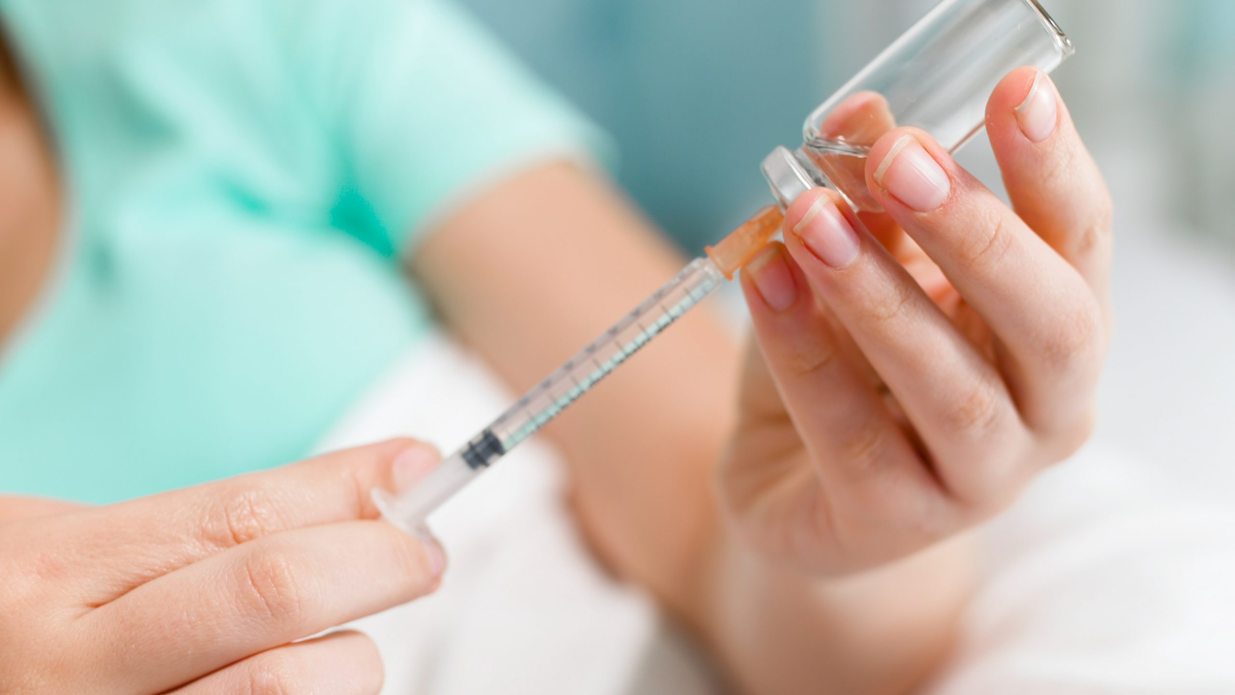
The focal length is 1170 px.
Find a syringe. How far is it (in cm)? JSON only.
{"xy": [582, 374], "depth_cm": 23.7}
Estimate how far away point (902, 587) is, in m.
0.28
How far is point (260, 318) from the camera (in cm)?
34.1
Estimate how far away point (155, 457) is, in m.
0.32
